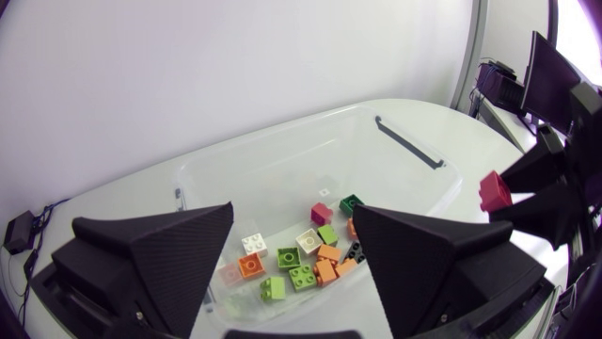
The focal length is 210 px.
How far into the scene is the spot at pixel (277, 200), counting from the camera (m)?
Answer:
0.302 metres
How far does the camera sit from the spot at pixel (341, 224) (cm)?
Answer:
34.1 centimetres
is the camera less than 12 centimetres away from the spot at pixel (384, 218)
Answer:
yep
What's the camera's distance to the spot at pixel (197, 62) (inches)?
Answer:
16.0 inches
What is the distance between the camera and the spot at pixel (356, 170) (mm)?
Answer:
351 millimetres
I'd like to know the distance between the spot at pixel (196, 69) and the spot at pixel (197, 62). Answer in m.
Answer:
0.015 metres
